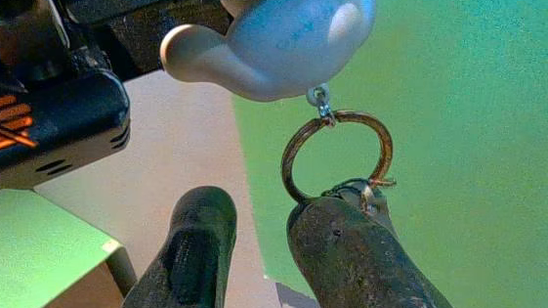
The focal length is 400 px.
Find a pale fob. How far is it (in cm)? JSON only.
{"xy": [295, 32], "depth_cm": 8.0}
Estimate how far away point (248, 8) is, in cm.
8.0
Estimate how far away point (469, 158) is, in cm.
20.4
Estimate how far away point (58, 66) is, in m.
0.067
